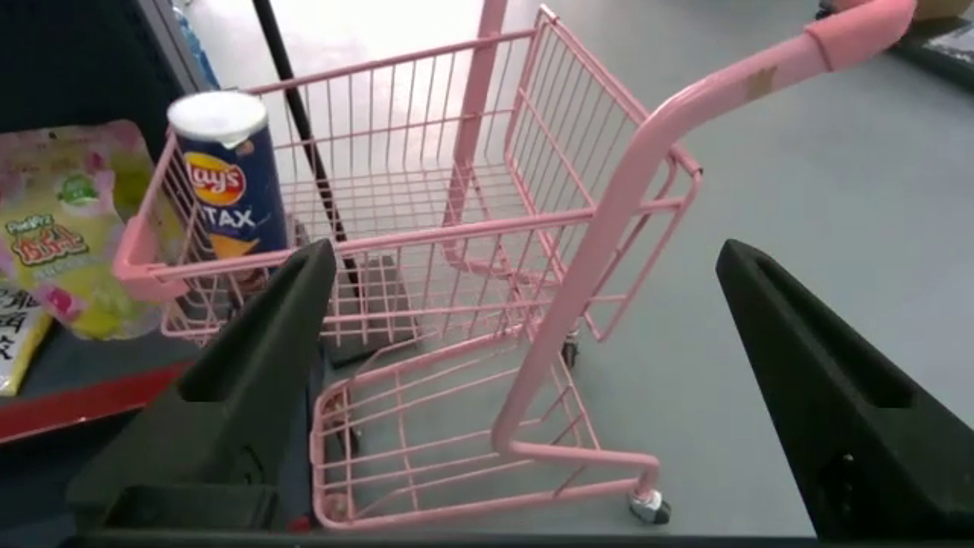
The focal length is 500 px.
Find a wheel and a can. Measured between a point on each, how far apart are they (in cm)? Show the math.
Wheel: at (650, 509), depth ≈ 89.9 cm
Can: at (218, 119), depth ≈ 36.7 cm
Difference in the image plane ≈ 73.5 cm
Depth difference = 89.9 − 36.7 = 53.2 cm
Total distance = √(difference in the image plane² + depth difference²) = √(73.5² + 53.2²) = 90.7 cm
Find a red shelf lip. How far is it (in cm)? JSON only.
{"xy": [32, 417], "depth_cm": 56.7}
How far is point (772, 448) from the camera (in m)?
1.041
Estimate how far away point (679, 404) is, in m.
1.106
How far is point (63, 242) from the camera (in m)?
0.530
